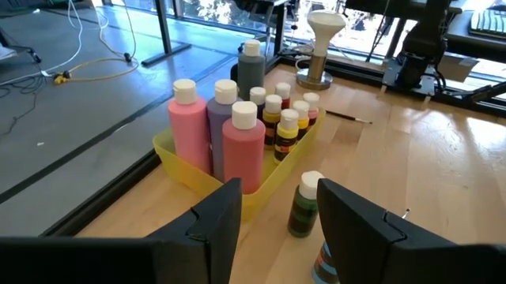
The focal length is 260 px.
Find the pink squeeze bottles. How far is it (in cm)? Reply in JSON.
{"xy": [243, 152], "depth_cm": 29.2}
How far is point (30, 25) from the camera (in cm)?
329.2
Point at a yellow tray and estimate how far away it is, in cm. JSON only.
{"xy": [273, 183], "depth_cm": 36.6}
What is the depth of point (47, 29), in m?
3.236
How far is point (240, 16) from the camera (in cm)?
335.6
